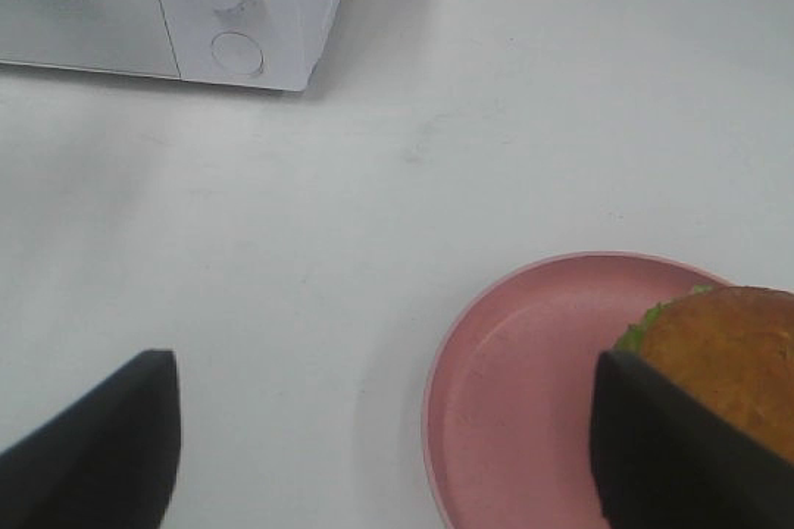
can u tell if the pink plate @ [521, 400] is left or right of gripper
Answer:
Confirmed: right.
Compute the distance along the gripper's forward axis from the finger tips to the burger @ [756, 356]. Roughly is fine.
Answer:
14 centimetres more.
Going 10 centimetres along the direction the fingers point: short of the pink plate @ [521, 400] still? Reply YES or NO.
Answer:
YES
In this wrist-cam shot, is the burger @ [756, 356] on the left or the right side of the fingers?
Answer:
The burger @ [756, 356]? right.
